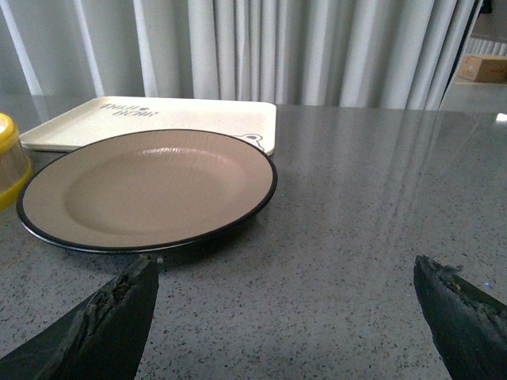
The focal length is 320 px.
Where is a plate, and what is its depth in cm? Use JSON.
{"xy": [150, 185], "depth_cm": 33.3}
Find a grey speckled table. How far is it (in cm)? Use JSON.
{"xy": [372, 191], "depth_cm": 37.5}
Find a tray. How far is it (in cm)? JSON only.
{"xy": [197, 122], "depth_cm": 57.9}
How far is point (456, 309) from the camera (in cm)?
8.1
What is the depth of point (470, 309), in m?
0.076
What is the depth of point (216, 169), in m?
0.354
